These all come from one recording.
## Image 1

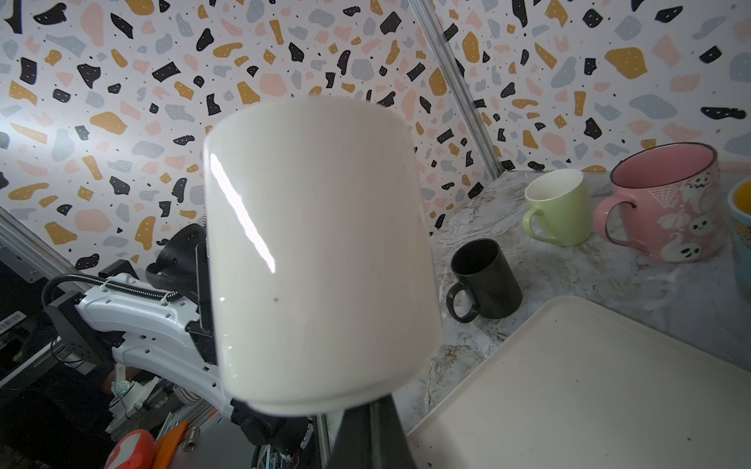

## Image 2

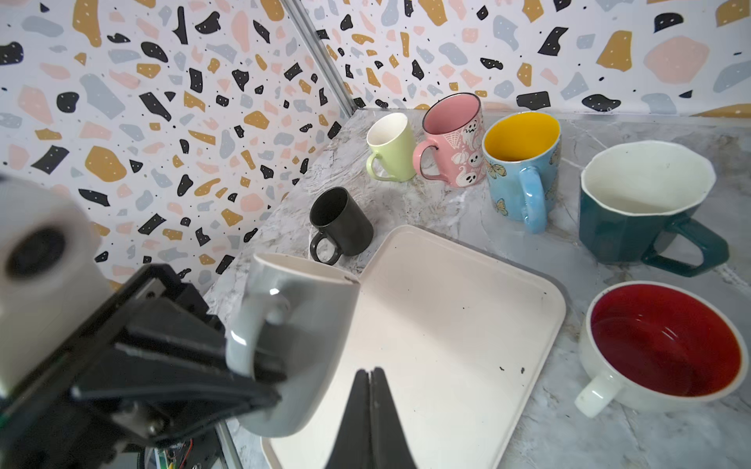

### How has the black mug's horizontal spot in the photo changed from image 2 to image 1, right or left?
right

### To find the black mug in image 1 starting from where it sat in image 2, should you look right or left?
right

